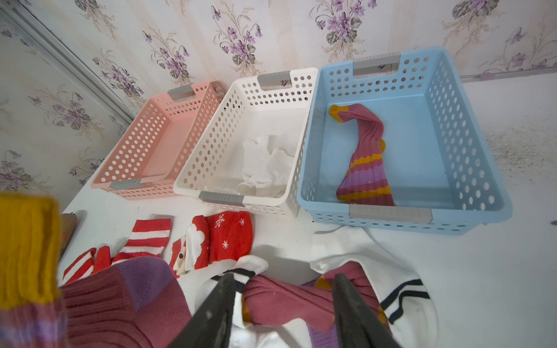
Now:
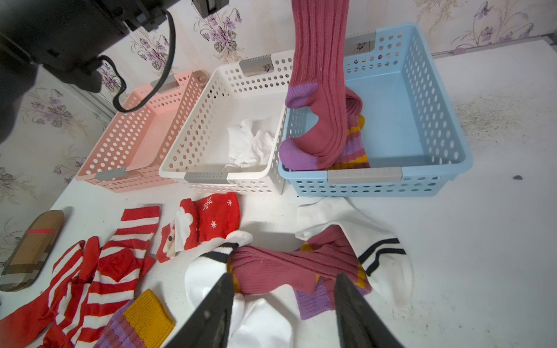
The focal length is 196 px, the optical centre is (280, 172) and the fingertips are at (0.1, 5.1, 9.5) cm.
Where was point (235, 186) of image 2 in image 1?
[250, 207]
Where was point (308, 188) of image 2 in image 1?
[326, 217]
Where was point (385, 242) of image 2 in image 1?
[408, 284]
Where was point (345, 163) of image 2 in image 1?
[365, 192]
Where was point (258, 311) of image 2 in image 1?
[270, 345]
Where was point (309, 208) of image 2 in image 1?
[325, 236]
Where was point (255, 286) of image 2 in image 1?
[267, 317]
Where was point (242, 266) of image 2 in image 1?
[255, 296]
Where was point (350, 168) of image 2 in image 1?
[372, 201]
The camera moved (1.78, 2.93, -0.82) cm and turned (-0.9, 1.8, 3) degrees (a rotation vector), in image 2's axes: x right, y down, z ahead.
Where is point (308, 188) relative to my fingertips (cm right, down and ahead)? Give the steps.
Match in image 1: (326, 217)
Lens distortion: small, but non-square pixels can throw off triangulation
Estimated depth ~ 29.3 cm
Right of the camera = (x - centre x) * depth / focal length = (308 - 280) * 29.3 / 196 = 4.2 cm
Down from the camera = (y - centre y) * depth / focal length = (188 - 172) * 29.3 / 196 = 2.4 cm
Offset = (right, down, depth) - fingertips = (4.2, 2.4, 29.3) - (0.1, 5.1, 9.5) = (4.1, -2.7, 19.8) cm
Between the fingers? no
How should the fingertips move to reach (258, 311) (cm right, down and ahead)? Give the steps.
Match in image 1: (270, 345)
Lens distortion: small
With the camera's turn undone = (270, 345) rotated by (0.9, -1.8, -3) degrees = (273, 340)
Disparity in y = 340 - 311 = 29 px
Pixels from centre = 340 - 172 = 168 px
Depth = (focal length * move down - pixels from centre * move ahead) / disparity = (196 * 2.93 - 168 * (-0.82)) / 29 = (574.28 - (-137.76)) / 29 = 712.04 / 29 = 24.6 cm
Right of the camera ~ -2.7 cm
Down from the camera ~ 16.4 cm
Offset = (right, down, depth) - fingertips = (-2.7, 16.4, 24.6) - (0.1, 5.1, 9.5) = (-2.8, 11.3, 15.1) cm
Between the fingers? no
